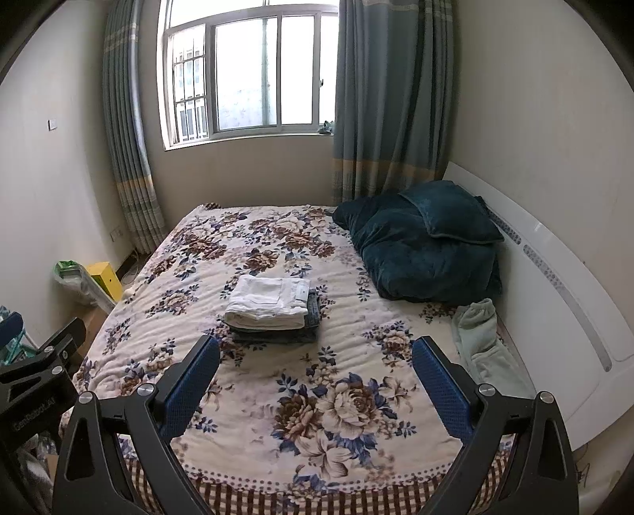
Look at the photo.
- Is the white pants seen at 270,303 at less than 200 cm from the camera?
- yes
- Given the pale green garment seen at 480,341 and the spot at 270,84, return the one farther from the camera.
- the spot at 270,84
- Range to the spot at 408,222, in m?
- 1.070 m
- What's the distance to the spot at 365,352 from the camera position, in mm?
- 865 mm
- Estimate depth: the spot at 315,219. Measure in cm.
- 161.1 cm
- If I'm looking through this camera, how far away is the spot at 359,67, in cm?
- 124.1 cm
